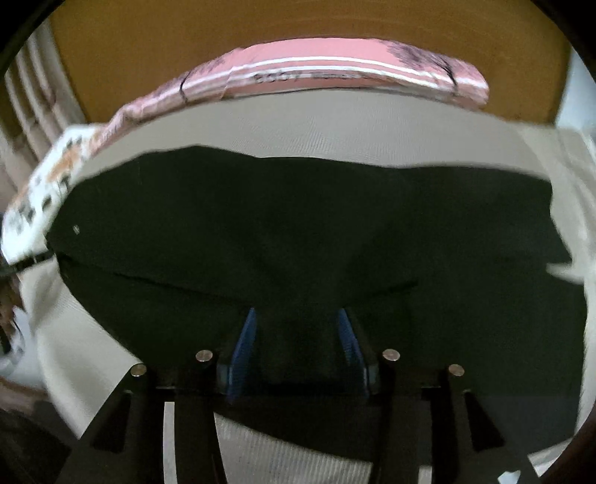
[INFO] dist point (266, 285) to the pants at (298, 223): 0.058 m.
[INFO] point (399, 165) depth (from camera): 0.217 m.
